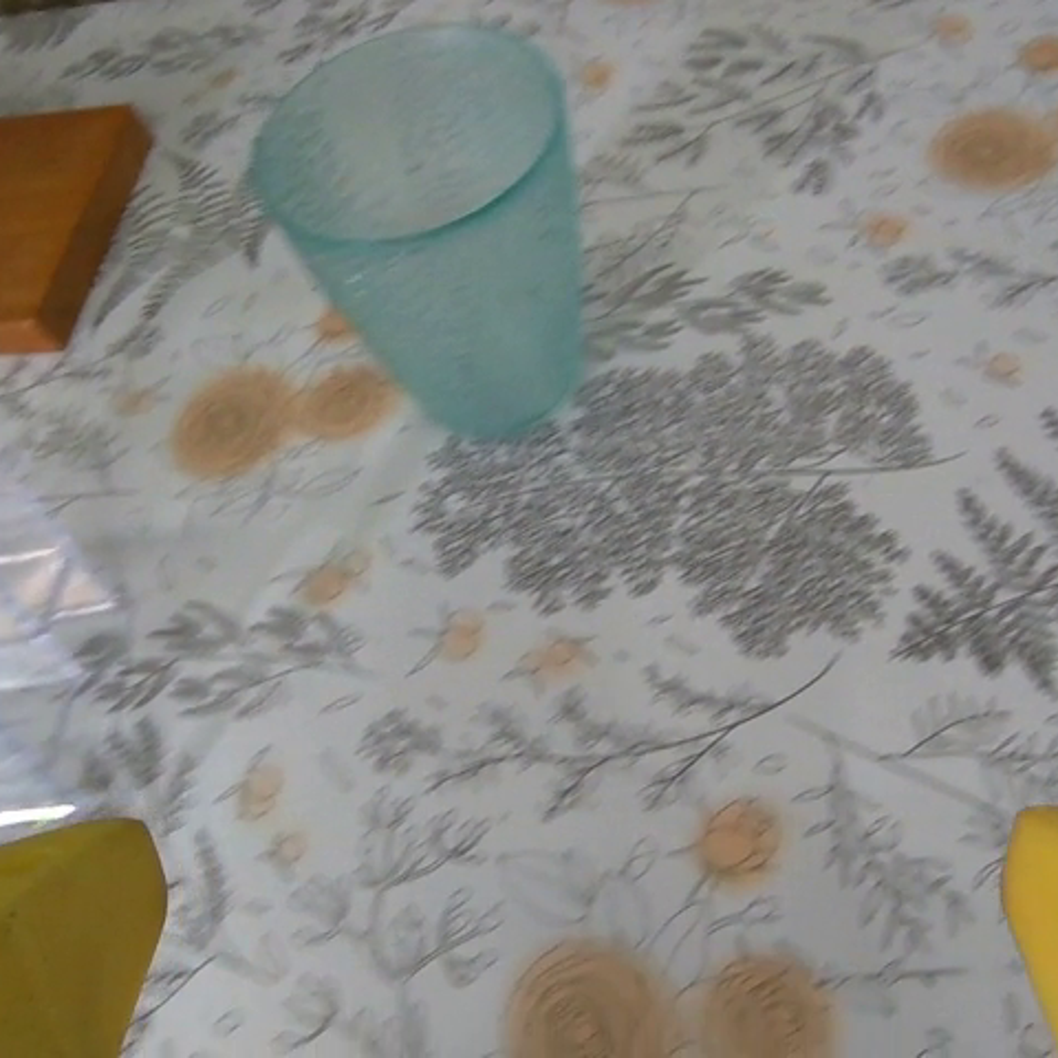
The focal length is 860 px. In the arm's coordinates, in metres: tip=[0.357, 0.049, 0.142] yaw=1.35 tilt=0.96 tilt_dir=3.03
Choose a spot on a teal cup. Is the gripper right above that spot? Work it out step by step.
Teal cup: pixel (413, 170)
Going straight down, the gripper lands at: (669, 941)
Gap right in the image ≈ -0.053 m
Gap up in the image ≈ 0.194 m
Image right, in the arm's axes = (cos(yaw), sin(yaw)) = (cos(1.35), sin(1.35)) = (0.219, 0.976)
Image up, in the arm's axes = (-sin(yaw), cos(yaw)) = (-0.976, 0.219)
Move = gap right × image right + gap up × image up = -0.053 × (0.219, 0.976) + 0.194 × (-0.976, 0.219) = (-0.201, -0.009) m
New position = tip + move = (0.357, 0.049) + (-0.201, -0.009) = (0.156, 0.040) m
Distance to move = √((-0.201)² + (-0.009)²) = 0.201 m
Lined up (within 0.02 m)? 0.201 ≥ 0.02, so no
